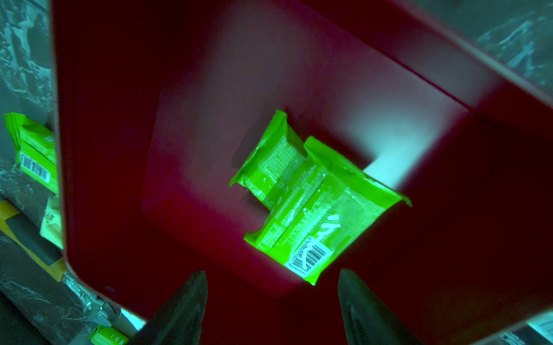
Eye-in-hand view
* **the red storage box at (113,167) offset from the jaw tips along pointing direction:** 4.2 cm
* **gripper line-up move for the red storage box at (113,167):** 9.7 cm left; 3.6 cm up
